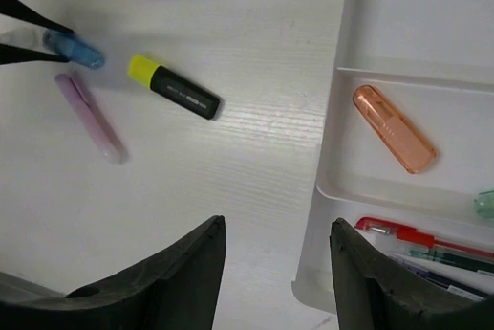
[request] Is it a move to the right to line the TCP up with the yellow-capped highlighter seen at (145, 72)?
[reply] no
[request] Quick check: fingertips to the red pen seen at (404, 232), along the approach axis, how far (centimeters)? Roughly is fine. Write numbers in words.
[reply] nine centimetres
[request] From the camera, how far is the yellow-capped highlighter seen at (145, 72) (centimeters)? Roughly is fine. Write numbers in words.
[reply] thirty-eight centimetres
[request] sideways move needed to align with the red pen seen at (404, 232) (centimeters)? Roughly is fine. Write numbers in words.
[reply] right ten centimetres
